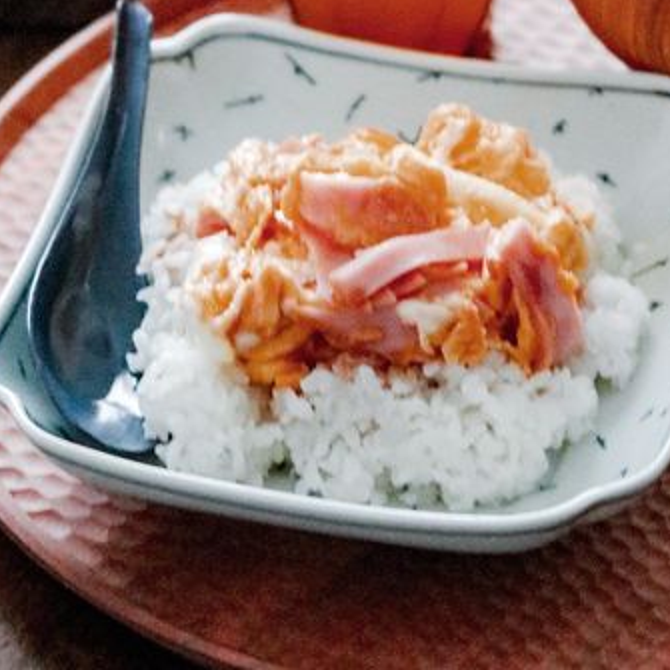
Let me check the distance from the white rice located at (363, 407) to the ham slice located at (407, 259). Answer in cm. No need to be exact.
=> 4 centimetres
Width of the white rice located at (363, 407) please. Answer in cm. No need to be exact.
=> 12 centimetres
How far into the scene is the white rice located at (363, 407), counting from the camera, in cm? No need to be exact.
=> 72 centimetres
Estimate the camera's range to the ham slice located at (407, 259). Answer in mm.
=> 721 millimetres
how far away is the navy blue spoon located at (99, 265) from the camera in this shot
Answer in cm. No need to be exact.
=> 76 centimetres
